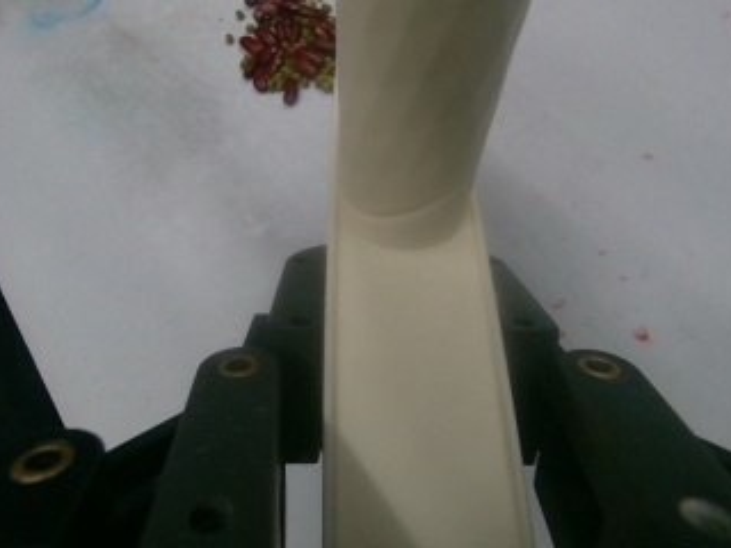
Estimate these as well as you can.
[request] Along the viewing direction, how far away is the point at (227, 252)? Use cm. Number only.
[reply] 20.2
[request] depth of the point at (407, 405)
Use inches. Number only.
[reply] 2.9
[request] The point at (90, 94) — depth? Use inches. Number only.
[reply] 9.9
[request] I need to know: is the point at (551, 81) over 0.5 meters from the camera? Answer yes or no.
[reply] no
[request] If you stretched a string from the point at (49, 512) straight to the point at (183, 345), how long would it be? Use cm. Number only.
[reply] 14.1
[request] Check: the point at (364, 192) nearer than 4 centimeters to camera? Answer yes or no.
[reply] no
